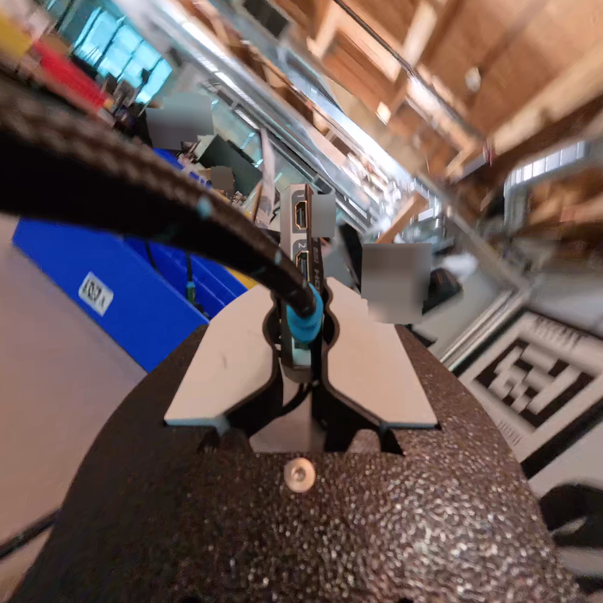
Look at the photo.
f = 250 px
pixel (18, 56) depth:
119.9cm
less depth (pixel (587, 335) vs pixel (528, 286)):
pixel (587, 335)
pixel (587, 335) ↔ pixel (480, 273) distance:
395.0cm
